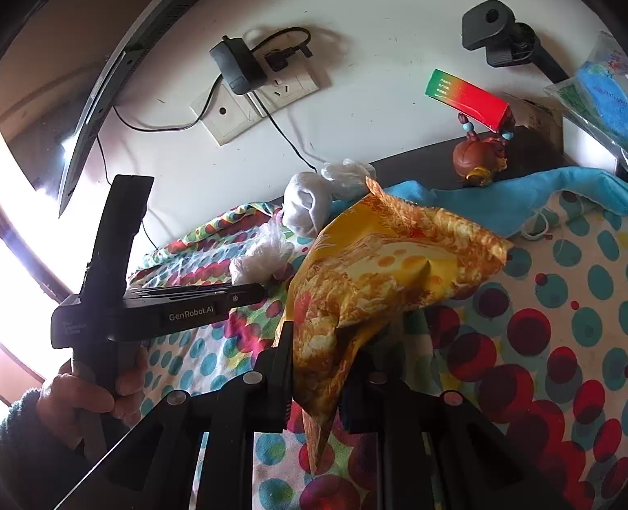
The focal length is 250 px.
How far does point [333, 291] lie from the point of view of this shot?
Answer: 3.4 inches
Relative to the camera, is point [352, 228] nearer than point [263, 209]?
Answer: yes
does point [396, 161] sit further than 8.8 inches away from the lens
Answer: yes
what depth is point [209, 170] at
Answer: 14.7 inches
Tell me if point [137, 223] is beyond 11 inches from the camera.
Answer: no
I'd like the distance from the camera to point [309, 200].
Answer: 8.8 inches
Give the 3D distance separating point [352, 228] and point [333, 291].
Answer: 2.8 inches
